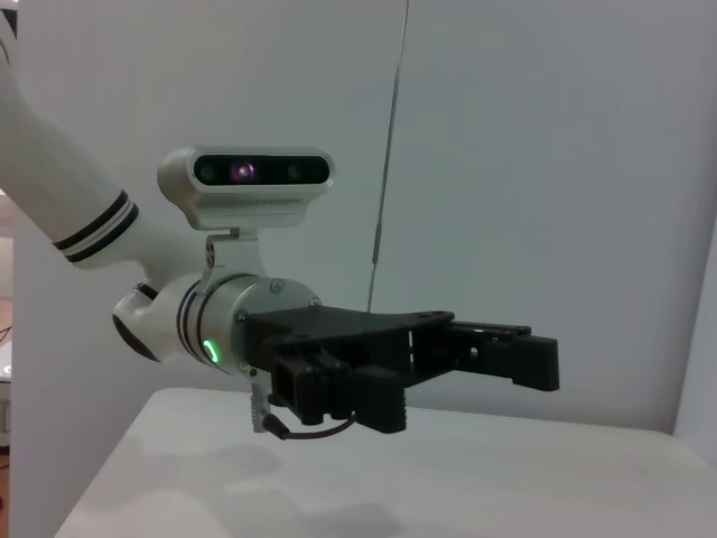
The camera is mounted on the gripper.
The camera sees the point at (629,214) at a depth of 29.5 in.
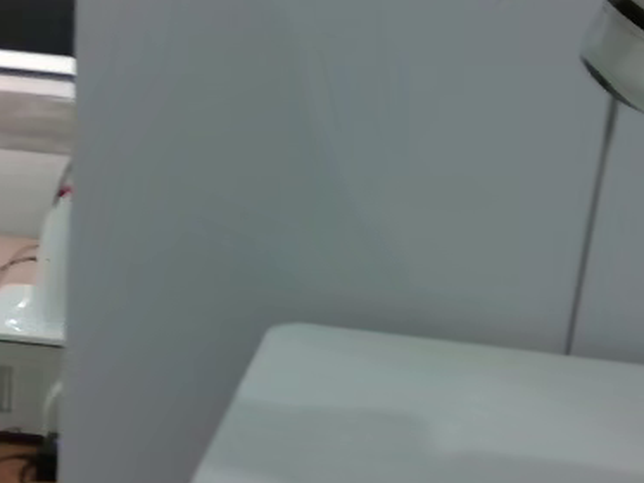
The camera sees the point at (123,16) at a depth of 28.5 in.
